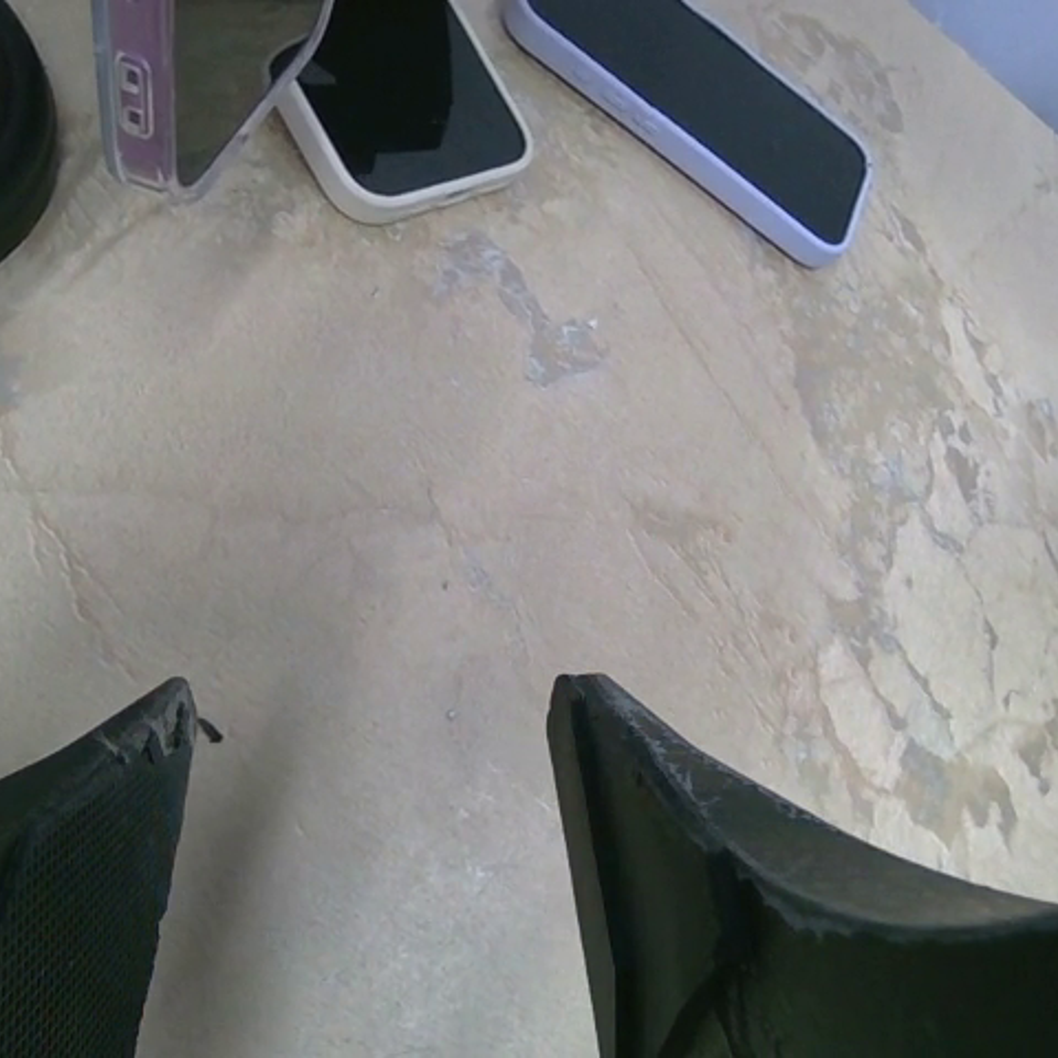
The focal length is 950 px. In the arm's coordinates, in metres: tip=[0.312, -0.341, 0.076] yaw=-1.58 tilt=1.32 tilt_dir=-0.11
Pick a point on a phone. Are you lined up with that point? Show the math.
Phone: at (397, 111)
Spot straight below the gripper: (290, 782)
Gap right in the picture ≈ 0.013 m
Gap up in the picture ≈ 0.191 m
Picture right, in the arm's axes = (cos(yaw), sin(yaw)) = (cos(-1.58), sin(-1.58)) = (-0.009, -1.000)
Picture up, in the arm's axes = (-sin(yaw), cos(yaw)) = (1.000, -0.009)
Move = gap right * picture right + gap up * picture up = 0.013 * (-0.009, -1.000) + 0.191 * (1.000, -0.009) = (0.191, -0.015) m
Target = tip + move = (0.312, -0.341) + (0.191, -0.015) = (0.503, -0.356) m
Length of the move = sqrt(0.191^2 + (-0.015)^2) = 0.192 m
Lined up (within 0.02 m)? 0.192 >= 0.02, so no
